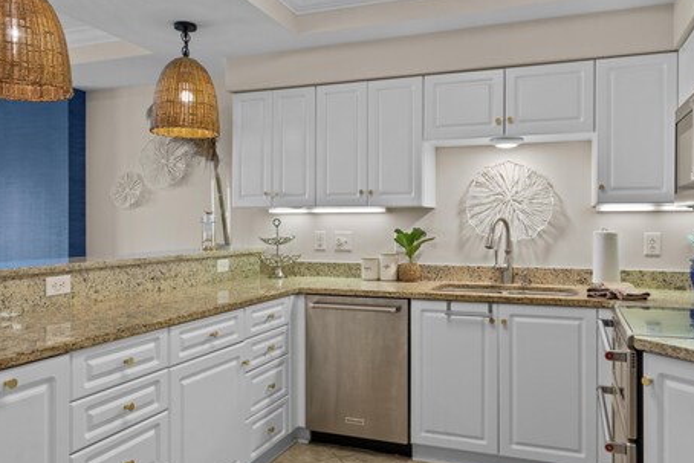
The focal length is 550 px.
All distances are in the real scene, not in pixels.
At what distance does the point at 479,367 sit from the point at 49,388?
1927 mm

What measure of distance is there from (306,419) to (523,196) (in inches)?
71.9

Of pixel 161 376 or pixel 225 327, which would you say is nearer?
pixel 161 376

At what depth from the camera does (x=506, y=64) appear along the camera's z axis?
303 cm

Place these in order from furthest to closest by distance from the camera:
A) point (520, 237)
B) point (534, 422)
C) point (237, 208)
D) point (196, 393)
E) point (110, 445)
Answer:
point (237, 208) > point (520, 237) > point (534, 422) > point (196, 393) > point (110, 445)

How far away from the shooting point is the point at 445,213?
11.4ft

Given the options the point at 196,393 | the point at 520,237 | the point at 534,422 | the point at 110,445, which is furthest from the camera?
the point at 520,237

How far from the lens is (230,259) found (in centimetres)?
342

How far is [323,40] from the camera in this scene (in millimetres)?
3333

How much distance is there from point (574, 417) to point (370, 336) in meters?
1.08

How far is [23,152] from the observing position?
15.0 ft

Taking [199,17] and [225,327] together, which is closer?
[225,327]

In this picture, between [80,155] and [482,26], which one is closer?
[482,26]

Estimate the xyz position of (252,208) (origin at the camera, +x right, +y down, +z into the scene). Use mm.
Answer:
(-672, -166, 3950)

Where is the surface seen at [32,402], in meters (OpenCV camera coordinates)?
(-0.89, 0.48, 1.58)

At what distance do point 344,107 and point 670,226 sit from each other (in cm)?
200

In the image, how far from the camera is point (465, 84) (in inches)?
123

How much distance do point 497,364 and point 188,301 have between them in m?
1.53

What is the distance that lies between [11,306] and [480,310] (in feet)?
6.73

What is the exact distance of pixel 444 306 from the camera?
2.84 metres

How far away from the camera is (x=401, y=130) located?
3.28 m

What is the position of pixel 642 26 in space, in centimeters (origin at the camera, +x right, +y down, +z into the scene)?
(153, -106, 277)

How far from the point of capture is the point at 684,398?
59.7 inches
